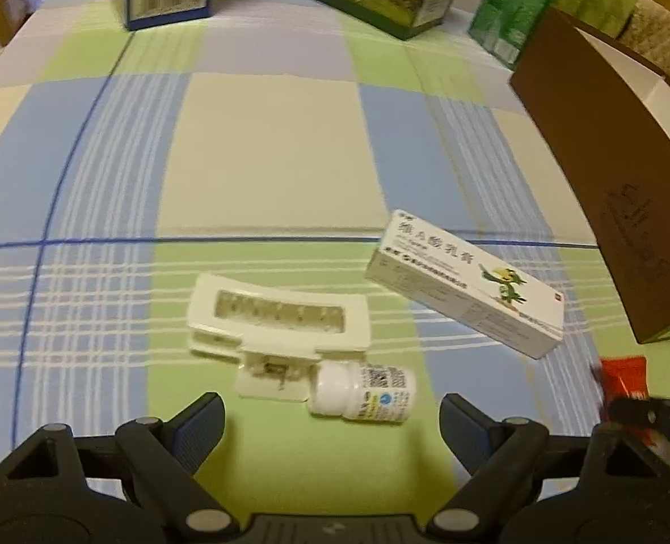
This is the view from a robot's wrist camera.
- how far apart the table at (254, 154) and the point at (290, 269)
[cm] Write numbers in words.
- Nine centimetres.
- Out of the point at (303, 307) and the point at (502, 438), which is closer in?
- The point at (502, 438).
- From the camera's viewpoint, is the point at (299, 465) closer in than the point at (535, 9)?
- Yes.
